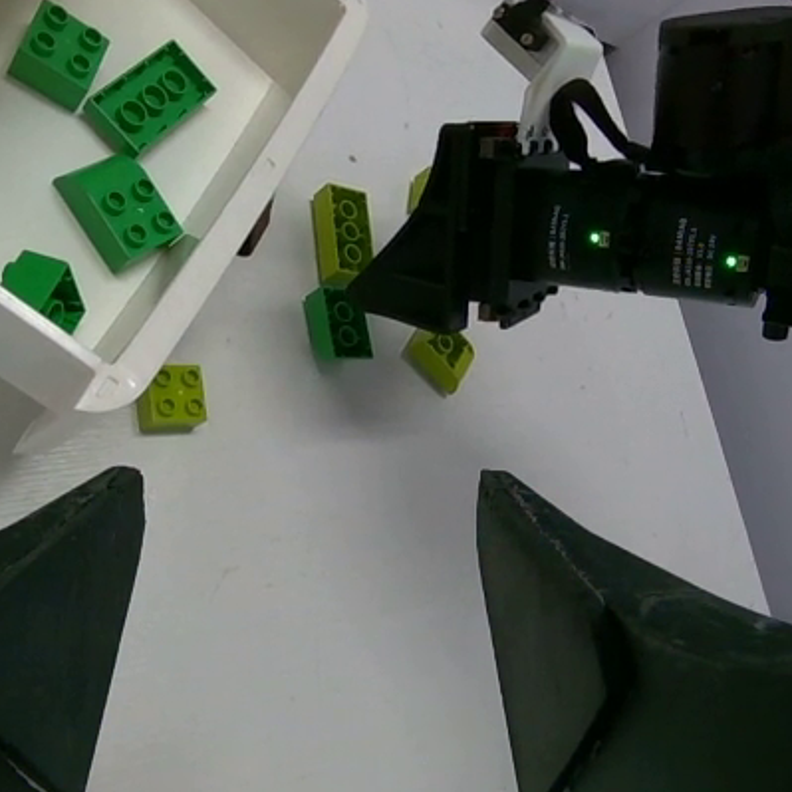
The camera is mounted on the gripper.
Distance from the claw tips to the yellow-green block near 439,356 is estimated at 393 mm.
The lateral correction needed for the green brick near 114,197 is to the left.
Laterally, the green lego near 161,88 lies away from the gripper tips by 78 mm left.
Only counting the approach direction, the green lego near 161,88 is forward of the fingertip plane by 263 mm.
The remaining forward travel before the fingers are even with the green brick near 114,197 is 192 mm.
